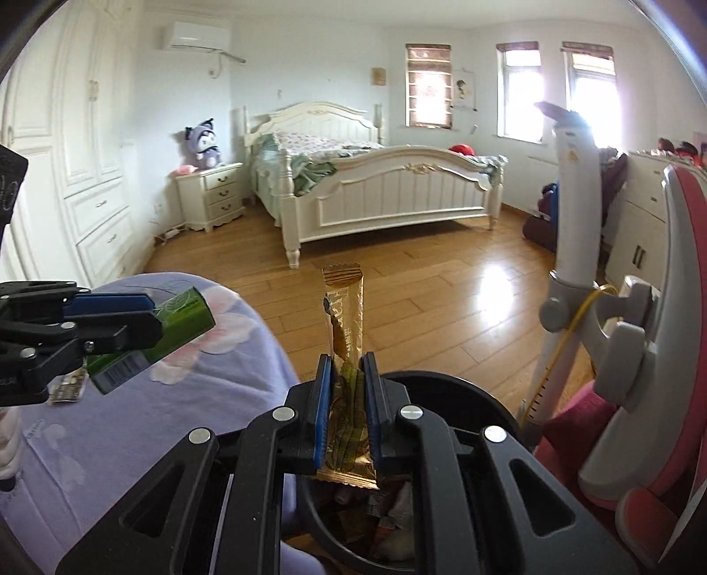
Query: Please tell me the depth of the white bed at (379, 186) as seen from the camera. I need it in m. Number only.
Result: 1.60
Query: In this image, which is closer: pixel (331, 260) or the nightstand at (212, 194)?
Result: pixel (331, 260)
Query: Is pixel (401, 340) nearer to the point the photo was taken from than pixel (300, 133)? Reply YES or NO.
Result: YES
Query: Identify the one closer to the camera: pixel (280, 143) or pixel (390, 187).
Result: pixel (390, 187)
